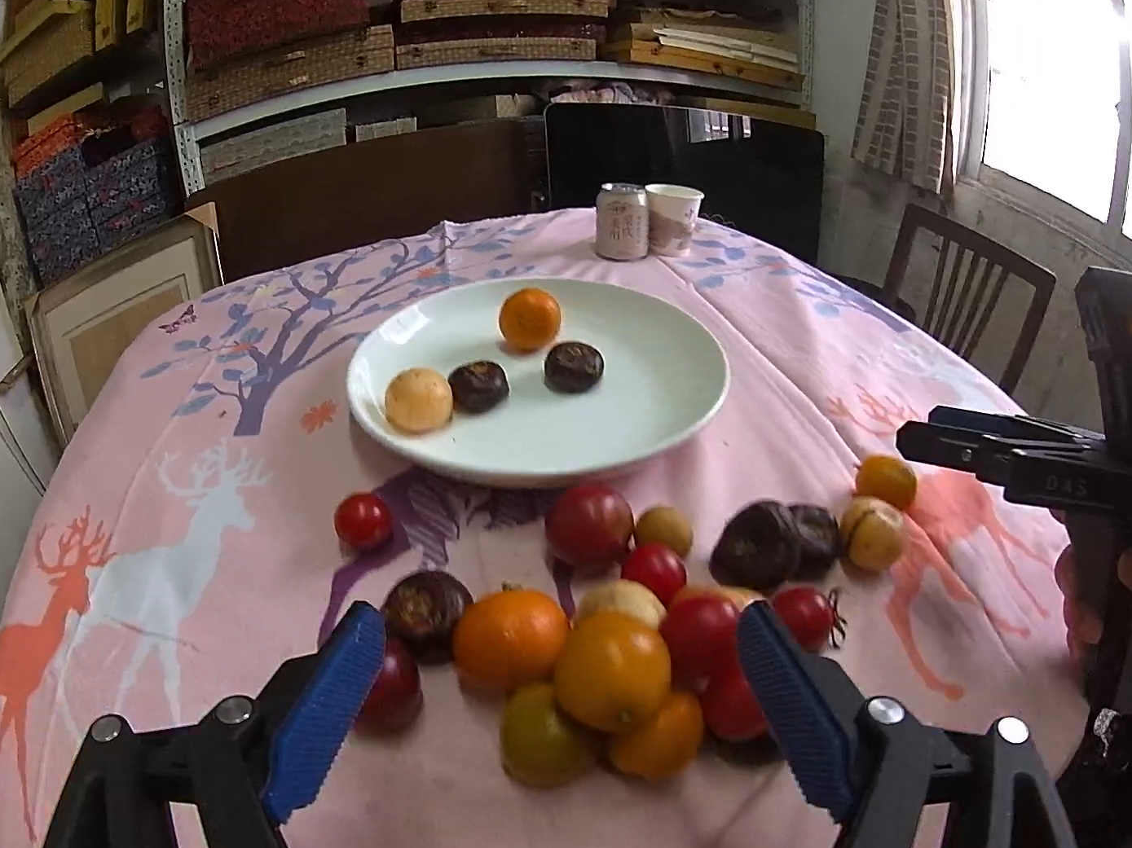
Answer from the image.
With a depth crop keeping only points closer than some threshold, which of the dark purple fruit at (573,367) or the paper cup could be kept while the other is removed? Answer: the dark purple fruit
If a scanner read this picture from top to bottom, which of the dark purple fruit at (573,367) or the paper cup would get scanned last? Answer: the dark purple fruit
